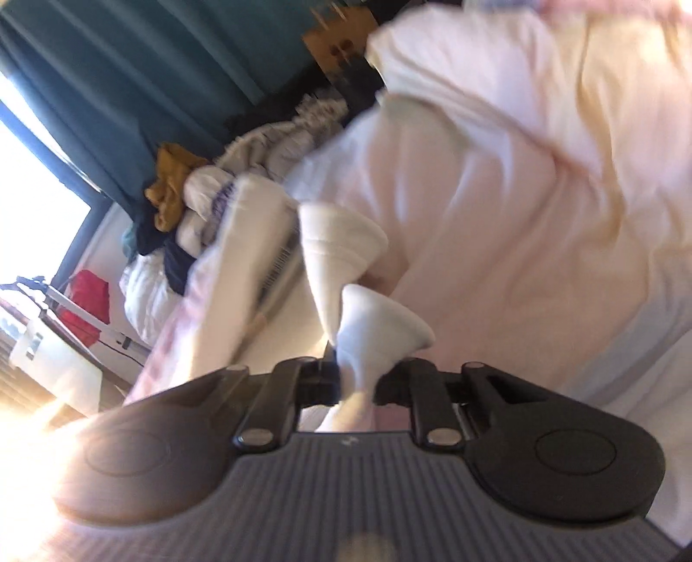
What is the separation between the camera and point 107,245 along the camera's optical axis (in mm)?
1162

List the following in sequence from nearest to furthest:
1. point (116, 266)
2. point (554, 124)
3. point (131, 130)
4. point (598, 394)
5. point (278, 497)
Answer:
1. point (278, 497)
2. point (598, 394)
3. point (554, 124)
4. point (131, 130)
5. point (116, 266)

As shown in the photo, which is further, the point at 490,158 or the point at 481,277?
the point at 490,158

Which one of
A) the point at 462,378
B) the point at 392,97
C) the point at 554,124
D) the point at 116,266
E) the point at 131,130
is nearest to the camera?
the point at 462,378

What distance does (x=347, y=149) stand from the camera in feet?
1.062

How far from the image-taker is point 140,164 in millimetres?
1019

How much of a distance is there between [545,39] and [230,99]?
1.306m

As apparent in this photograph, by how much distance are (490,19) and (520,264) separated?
0.254 meters

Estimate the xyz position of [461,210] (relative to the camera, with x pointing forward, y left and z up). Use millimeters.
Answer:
(206, -74, 41)

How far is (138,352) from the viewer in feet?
3.595

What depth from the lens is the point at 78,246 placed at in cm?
114.1

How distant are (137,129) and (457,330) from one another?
1346 millimetres

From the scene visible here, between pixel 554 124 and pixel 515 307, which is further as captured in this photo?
pixel 554 124

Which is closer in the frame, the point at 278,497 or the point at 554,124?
the point at 278,497

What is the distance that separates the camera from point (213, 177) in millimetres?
816

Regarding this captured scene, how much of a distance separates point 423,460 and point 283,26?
1598 mm

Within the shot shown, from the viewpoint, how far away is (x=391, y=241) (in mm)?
230

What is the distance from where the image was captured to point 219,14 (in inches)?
38.63

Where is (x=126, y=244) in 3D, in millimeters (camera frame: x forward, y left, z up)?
(1058, 901, 104)

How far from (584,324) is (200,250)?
0.915 metres

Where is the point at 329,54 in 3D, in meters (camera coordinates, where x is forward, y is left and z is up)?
(1.066, 0.089, 0.851)

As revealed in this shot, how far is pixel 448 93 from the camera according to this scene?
30.5 centimetres

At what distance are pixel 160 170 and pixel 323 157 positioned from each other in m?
0.916
